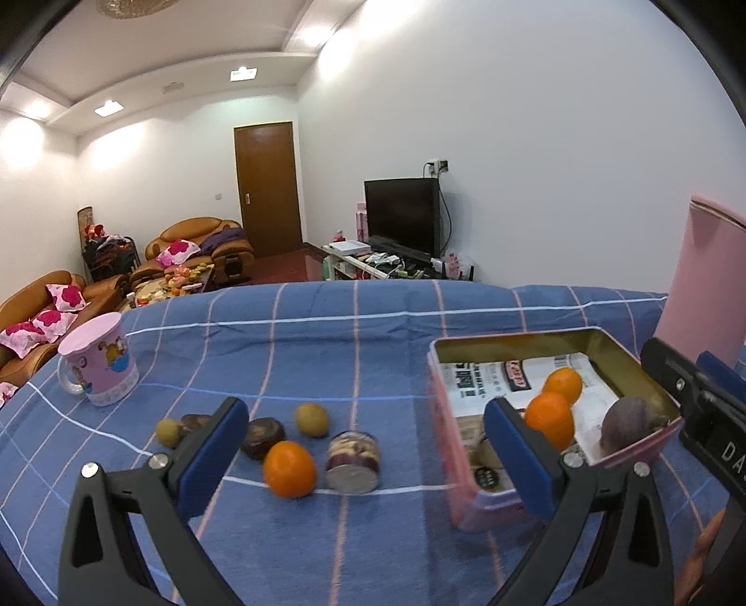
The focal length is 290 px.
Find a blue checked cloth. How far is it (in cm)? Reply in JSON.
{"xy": [345, 346], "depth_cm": 28.6}
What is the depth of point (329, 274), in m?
2.548
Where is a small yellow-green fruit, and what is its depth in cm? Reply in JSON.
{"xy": [312, 417], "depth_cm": 20.2}
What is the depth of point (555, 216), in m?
0.934
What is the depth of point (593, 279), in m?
0.841
